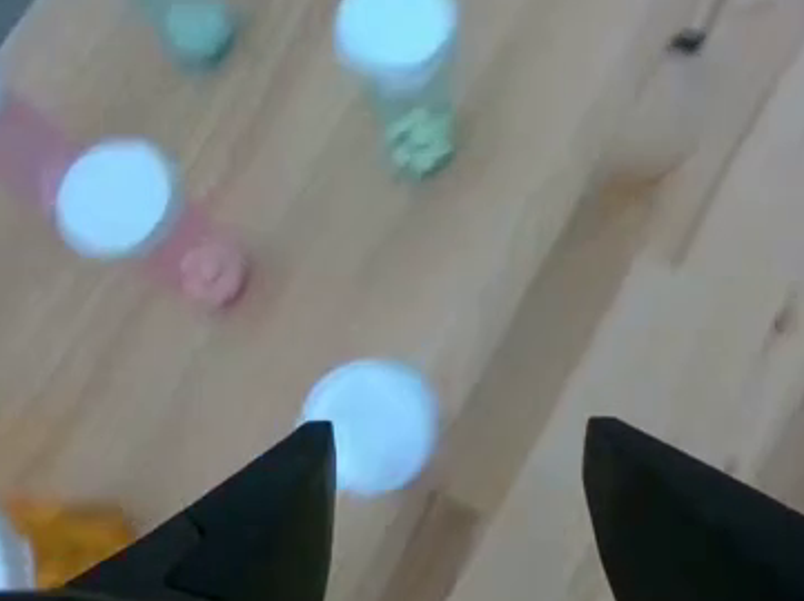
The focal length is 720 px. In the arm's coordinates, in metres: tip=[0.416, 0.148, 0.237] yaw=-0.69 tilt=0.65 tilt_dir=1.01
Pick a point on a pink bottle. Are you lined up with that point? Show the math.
Pink bottle: at (125, 212)
Where the gripper would land if lowered vertically: (465, 515)
Offset right in the image: about -0.071 m
Offset up in the image: about 0.054 m
Image right, in the arm's axes = (cos(yaw), sin(yaw)) = (cos(-0.69), sin(-0.69)) = (0.771, -0.637)
Image up, in the arm's axes = (-sin(yaw), cos(yaw)) = (0.637, 0.771)
Move = offset right * image right + offset up * image up = -0.071 * (0.771, -0.637) + 0.054 * (0.637, 0.771) = (-0.020, 0.087) m
Target = tip + move = (0.416, 0.148) + (-0.020, 0.087) = (0.396, 0.235) m
Length of the move = sqrt((-0.020)^2 + 0.087^2) = 0.089 m
Lined up (within 0.02 m)? 0.089 >= 0.02, so no
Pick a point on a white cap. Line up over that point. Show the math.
White cap: at (373, 397)
Where the gripper would land if lowered vertically: (465, 515)
Offset right in the image: about -0.017 m
Offset up in the image: about 0.014 m
Image right, in the arm's axes = (cos(yaw), sin(yaw)) = (cos(-0.69), sin(-0.69)) = (0.771, -0.637)
Image up, in the arm's axes = (-sin(yaw), cos(yaw)) = (0.637, 0.771)
Move = offset right * image right + offset up * image up = -0.017 * (0.771, -0.637) + 0.014 * (0.637, 0.771) = (-0.004, 0.022) m
Target = tip + move = (0.416, 0.148) + (-0.004, 0.022) = (0.412, 0.170) m
Length of the move = sqrt((-0.004)^2 + 0.022^2) = 0.022 m
Lined up already (within 0.02 m)? 0.022 >= 0.02, so no
